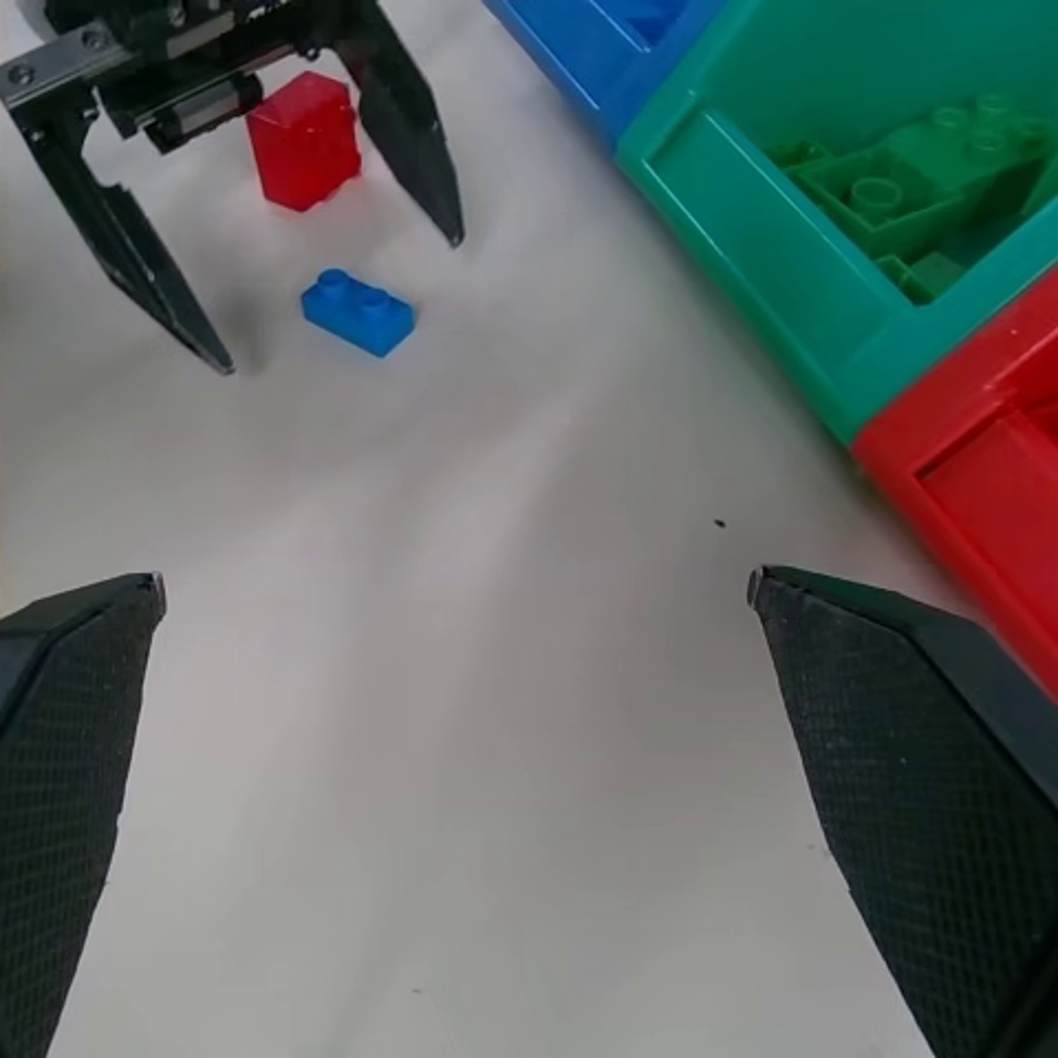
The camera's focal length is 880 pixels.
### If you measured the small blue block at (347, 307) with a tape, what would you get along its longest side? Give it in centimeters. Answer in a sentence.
End to end, the small blue block at (347, 307) spans about 3.1 centimeters.

